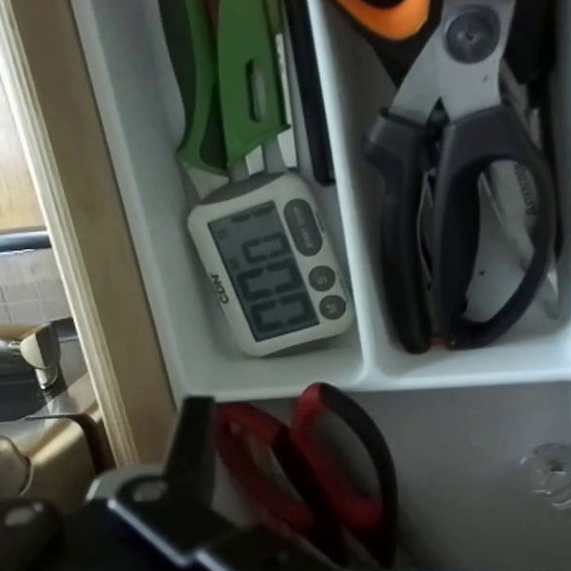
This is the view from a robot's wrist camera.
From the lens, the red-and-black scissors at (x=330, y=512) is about 35 centimetres away.
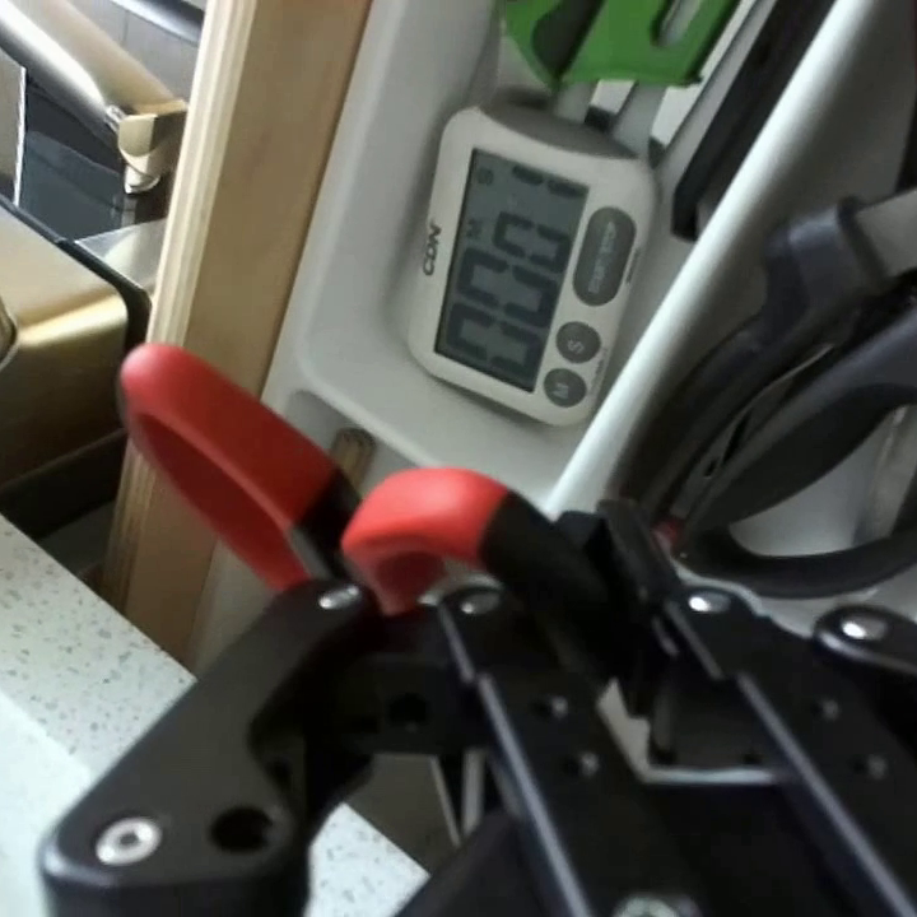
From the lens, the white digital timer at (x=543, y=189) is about 25 centimetres away.
